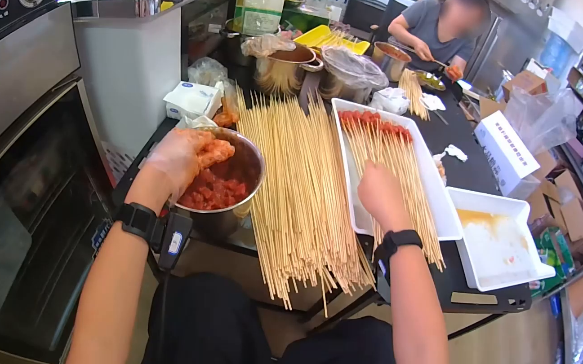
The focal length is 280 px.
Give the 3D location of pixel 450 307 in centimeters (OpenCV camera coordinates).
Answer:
(30.4, 23.8, 42.3)

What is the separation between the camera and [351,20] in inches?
80.03

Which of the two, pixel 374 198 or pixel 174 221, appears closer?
pixel 174 221

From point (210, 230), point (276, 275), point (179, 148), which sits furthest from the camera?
point (210, 230)

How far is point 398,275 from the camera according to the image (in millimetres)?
328

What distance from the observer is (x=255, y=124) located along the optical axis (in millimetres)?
595

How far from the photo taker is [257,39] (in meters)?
0.66

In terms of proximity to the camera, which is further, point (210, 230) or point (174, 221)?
point (210, 230)

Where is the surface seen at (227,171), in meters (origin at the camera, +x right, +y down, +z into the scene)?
(-0.110, -0.018, 0.468)

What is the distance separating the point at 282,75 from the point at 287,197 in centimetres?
35.7

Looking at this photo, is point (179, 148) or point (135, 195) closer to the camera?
point (135, 195)

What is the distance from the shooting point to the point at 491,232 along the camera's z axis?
1.817 feet

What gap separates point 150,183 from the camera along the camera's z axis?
290 millimetres

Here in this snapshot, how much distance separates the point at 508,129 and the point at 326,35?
2.975 feet

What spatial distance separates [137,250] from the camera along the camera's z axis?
26.6 centimetres

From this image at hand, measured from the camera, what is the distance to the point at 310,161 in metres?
0.55

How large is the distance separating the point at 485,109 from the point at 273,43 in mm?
1042

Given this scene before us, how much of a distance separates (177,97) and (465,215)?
726 millimetres

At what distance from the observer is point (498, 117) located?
97.2 cm

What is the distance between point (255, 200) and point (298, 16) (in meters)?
0.99

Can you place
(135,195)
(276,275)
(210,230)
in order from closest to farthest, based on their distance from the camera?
(135,195) < (276,275) < (210,230)

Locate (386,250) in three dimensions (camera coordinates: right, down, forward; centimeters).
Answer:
(13.1, 9.5, 36.0)

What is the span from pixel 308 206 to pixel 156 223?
0.26 m
